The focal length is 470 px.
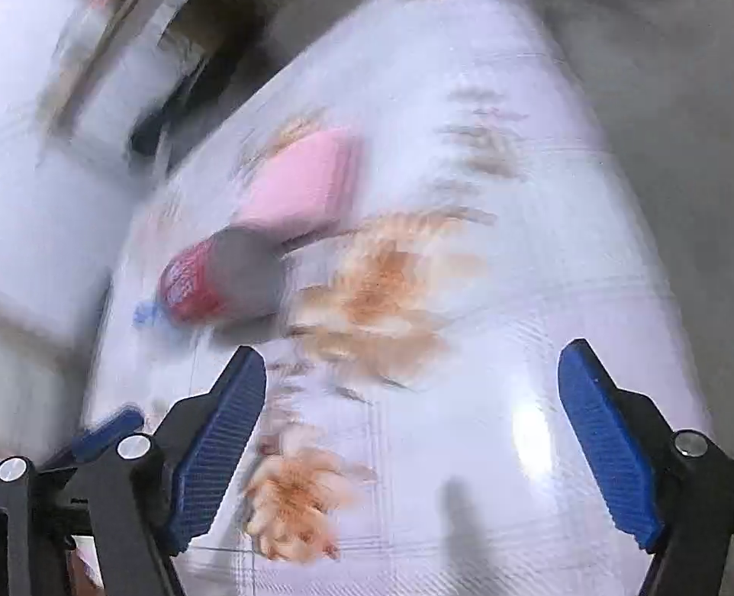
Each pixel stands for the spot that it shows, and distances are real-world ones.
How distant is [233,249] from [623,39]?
3.052 feet

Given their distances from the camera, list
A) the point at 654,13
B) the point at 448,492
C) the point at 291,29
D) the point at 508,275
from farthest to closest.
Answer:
the point at 291,29
the point at 654,13
the point at 508,275
the point at 448,492

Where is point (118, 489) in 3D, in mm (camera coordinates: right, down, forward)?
(-44, 35, 71)

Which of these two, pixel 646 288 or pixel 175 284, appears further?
pixel 175 284

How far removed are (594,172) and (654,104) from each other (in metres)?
0.65

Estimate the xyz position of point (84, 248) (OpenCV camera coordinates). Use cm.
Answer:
(-110.3, -15.3, 158.7)

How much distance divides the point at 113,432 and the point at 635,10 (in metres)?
1.16

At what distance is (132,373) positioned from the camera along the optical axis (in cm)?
46.6

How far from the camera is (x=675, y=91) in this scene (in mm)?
648

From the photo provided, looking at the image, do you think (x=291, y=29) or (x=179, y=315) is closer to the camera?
(x=179, y=315)

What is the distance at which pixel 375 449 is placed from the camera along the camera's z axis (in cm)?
21.7

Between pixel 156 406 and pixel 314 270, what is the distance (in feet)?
0.71

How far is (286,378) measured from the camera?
0.28 m

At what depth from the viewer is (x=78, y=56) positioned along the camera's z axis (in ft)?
3.11

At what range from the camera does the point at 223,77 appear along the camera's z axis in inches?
41.57

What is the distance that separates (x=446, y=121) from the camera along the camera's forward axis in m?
0.28

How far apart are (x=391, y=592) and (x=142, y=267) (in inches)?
21.76

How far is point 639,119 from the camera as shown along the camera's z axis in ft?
2.26

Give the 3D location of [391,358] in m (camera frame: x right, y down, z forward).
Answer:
(0.012, 0.030, 0.233)

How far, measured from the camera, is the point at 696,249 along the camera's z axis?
1.811ft

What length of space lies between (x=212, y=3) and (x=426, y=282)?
1.72 meters

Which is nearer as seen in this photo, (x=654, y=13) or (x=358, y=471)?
(x=358, y=471)

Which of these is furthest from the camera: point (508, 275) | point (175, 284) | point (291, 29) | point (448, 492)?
point (291, 29)
